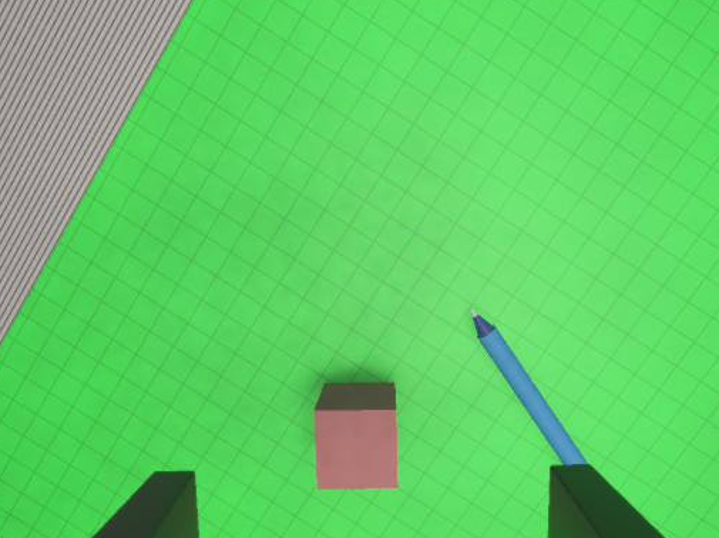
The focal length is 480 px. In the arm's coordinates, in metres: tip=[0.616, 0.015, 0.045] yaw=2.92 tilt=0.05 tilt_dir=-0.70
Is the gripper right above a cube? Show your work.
Cube: at (356, 436)
Spot straight below the gripper: (381, 347)
Error right in the picture ≈ -0.010 m
Error up in the picture ≈ -0.028 m
Picture right, in the arm's axes = (cos(yaw), sin(yaw)) = (cos(2.92), sin(2.92)) = (-0.976, 0.220)
Picture up, in the arm's axes = (-sin(yaw), cos(yaw)) = (-0.220, -0.976)
Move = error right × picture right + error up × picture up = -0.010 × (-0.976, 0.220) + (-0.028) × (-0.220, -0.976) = (0.016, 0.025) m
Goal = tip + move = (0.616, 0.015) + (0.016, 0.025) = (0.632, 0.040) m
Length of the move = √(0.016² + 0.025²) = 0.030 m
Lined up (within 0.02 m)? 0.030 ≥ 0.02, so no
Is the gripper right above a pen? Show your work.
Pen: at (527, 392)
Spot straight below the gripper: (381, 347)
Error right in the picture ≈ 0.065 m
Error up in the picture ≈ -0.018 m
Picture right, in the arm's axes = (cos(yaw), sin(yaw)) = (cos(2.92), sin(2.92)) = (-0.976, 0.220)
Picture up, in the arm's axes = (-sin(yaw), cos(yaw)) = (-0.220, -0.976)
Move = error right × picture right + error up × picture up = 0.065 × (-0.976, 0.220) + (-0.018) × (-0.220, -0.976) = (-0.059, 0.032) m
Goal = tip + move = (0.616, 0.015) + (-0.059, 0.032) = (0.557, 0.047) m
Length of the move = √((-0.059)² + 0.032²) = 0.067 m
Lined up (within 0.02 m)? 0.067 ≥ 0.02, so no
